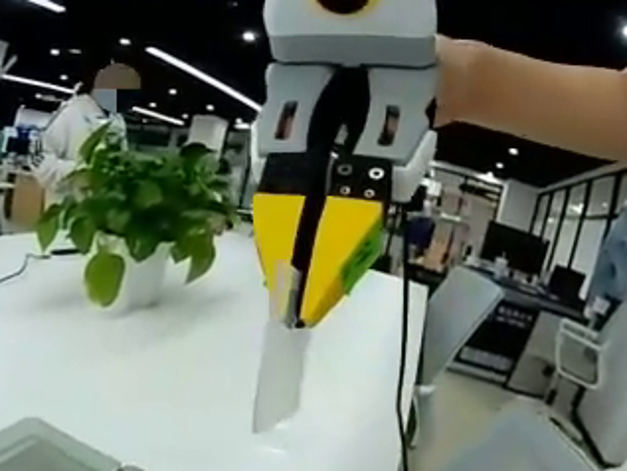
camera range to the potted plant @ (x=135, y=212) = 64.1 cm.
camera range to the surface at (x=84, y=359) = 46.8 cm.
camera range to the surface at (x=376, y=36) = 17.2 cm.
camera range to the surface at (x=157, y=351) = 55.0 cm.
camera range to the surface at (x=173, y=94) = 543.0 cm.
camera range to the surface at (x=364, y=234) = 14.4 cm.
